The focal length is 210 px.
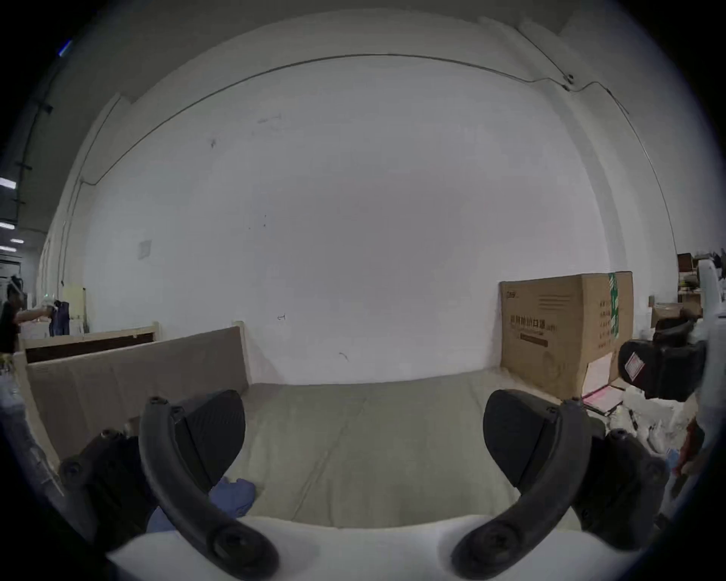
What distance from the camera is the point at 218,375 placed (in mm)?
828

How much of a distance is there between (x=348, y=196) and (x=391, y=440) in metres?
1.164

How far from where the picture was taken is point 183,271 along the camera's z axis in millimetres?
1155

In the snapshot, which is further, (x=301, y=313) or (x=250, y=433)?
(x=301, y=313)

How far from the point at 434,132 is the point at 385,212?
699 millimetres

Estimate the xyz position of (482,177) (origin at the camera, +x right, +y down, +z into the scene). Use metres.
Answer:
(0.748, -0.717, 1.099)

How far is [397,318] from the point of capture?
111.3 cm

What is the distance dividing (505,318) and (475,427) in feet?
2.381

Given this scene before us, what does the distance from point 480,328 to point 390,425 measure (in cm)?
76.4

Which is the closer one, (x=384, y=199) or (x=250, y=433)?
(x=250, y=433)

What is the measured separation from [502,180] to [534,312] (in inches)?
34.80

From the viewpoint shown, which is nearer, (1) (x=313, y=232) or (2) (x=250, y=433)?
(2) (x=250, y=433)

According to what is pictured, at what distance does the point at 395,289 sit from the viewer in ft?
3.664

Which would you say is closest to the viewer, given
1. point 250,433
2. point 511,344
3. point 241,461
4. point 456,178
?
point 241,461

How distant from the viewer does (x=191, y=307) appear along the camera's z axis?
1.148 metres

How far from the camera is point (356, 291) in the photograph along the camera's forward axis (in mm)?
1123

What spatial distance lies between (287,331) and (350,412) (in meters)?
0.570

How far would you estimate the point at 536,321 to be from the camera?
0.774m

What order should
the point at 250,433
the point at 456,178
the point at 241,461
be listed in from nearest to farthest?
1. the point at 241,461
2. the point at 250,433
3. the point at 456,178

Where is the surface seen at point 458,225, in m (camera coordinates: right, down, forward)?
(0.541, -0.376, 1.109)

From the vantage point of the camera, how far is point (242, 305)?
1.143 metres

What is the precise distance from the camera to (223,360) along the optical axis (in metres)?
0.893

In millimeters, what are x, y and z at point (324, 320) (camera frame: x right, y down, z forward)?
(-208, 155, 1126)
